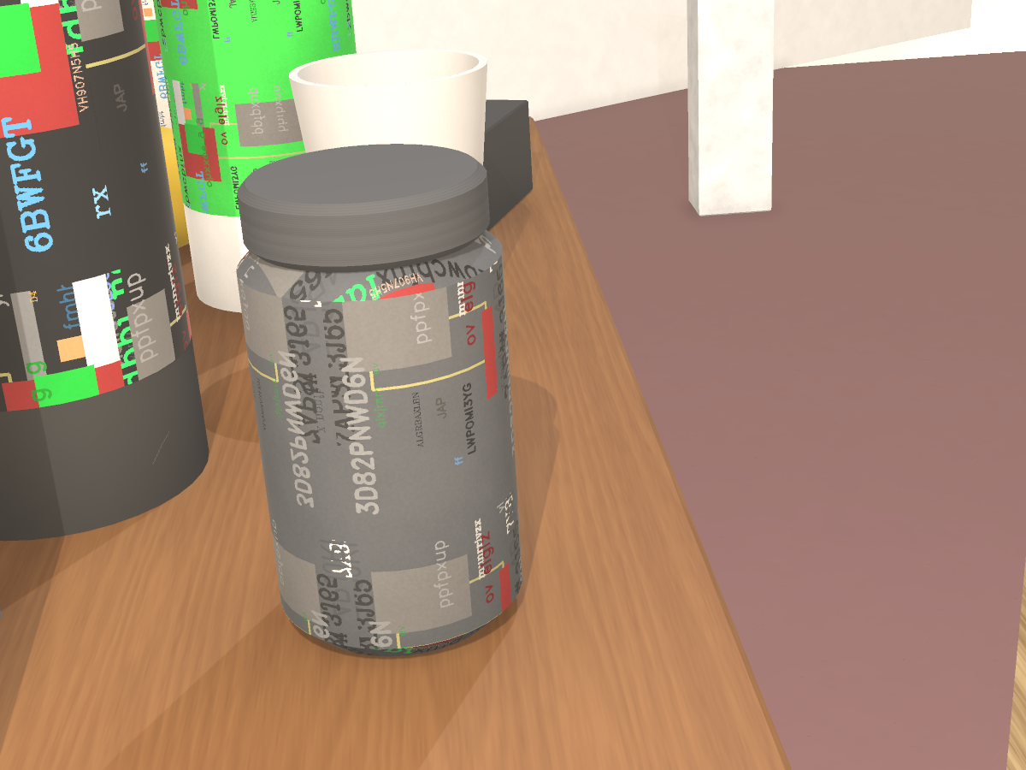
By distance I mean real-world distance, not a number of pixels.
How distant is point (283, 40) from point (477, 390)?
0.862 feet

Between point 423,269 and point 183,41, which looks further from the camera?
point 183,41

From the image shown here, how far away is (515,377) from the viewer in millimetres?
506

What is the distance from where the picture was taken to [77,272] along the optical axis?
1.289 feet

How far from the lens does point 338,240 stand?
306 mm

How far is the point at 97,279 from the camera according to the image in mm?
397

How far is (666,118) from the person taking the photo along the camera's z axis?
14.672ft

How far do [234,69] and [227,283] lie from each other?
0.086m

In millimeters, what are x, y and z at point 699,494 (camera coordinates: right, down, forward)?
(278, 162, 2173)

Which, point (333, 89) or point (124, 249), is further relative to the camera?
point (333, 89)

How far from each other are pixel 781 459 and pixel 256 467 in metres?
1.884

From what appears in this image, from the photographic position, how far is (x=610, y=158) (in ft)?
13.301

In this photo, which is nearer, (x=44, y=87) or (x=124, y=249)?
(x=44, y=87)

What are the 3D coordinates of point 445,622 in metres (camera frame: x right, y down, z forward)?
(-0.016, 0.056, 0.342)

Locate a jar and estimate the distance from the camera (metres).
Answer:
(382, 393), 0.316 metres

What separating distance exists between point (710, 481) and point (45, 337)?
6.140 feet

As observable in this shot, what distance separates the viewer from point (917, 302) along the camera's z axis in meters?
2.870

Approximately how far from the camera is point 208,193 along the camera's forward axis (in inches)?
22.40
